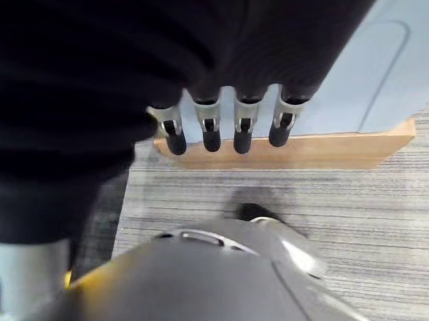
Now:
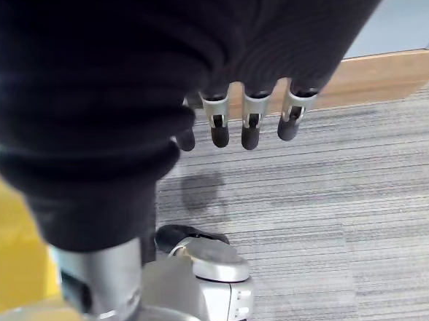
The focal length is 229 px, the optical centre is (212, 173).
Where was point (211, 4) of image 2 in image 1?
on the gripper
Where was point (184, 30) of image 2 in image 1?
on the gripper
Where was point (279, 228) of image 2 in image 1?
hidden
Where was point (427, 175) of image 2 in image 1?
[384, 258]
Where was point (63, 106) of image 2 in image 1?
on the gripper
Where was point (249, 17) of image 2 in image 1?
on the gripper
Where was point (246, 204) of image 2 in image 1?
hidden
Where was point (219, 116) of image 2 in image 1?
on the gripper
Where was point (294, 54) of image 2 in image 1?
on the gripper
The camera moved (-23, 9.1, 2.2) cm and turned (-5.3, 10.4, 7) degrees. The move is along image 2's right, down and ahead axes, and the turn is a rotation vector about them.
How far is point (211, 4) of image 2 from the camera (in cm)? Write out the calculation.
Match in image 1: it moves with the camera, so can't triangulate
Depth by eye: about 6.1 cm
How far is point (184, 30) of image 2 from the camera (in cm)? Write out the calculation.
Match in image 1: it moves with the camera, so can't triangulate
Depth by eye: about 6.1 cm
